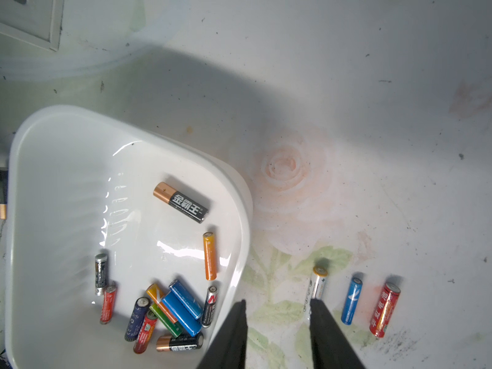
Checking alignment with the blue battery at (355,287): does the arm go left or right?
Right, I think.
Please report the left/right offset of the red battery at (379,319) from the gripper.
Roughly 10.1 cm right.
What's the z-distance of the red battery at (379,319) from the camera?
I'd estimate 19.5 cm.
What forward distance along the gripper's axis separates the fingertips from the blue battery at (355,287)?
The blue battery at (355,287) is 7.3 cm ahead.
Find the gripper-frame vertical offset from the pointing axis to the red battery at (379,319).
Move 10.2 cm down.
